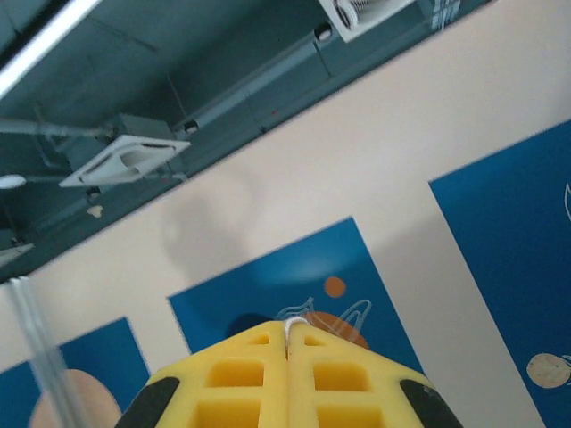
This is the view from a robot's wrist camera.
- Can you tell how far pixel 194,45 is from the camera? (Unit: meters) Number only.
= 3.10
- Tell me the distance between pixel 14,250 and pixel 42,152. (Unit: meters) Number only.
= 1.89
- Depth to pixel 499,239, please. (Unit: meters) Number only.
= 0.49
